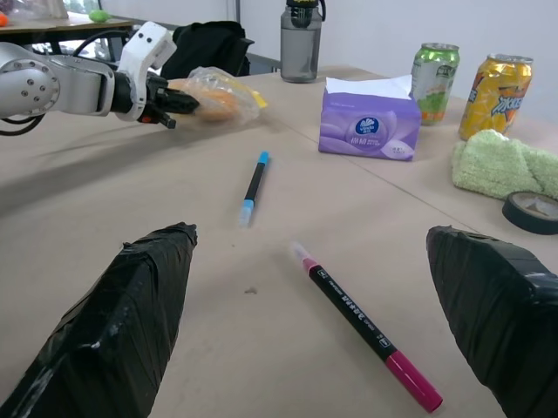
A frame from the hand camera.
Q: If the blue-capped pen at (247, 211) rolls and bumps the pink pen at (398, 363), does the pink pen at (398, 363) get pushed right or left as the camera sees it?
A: right
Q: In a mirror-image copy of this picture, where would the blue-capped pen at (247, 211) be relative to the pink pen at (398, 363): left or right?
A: right
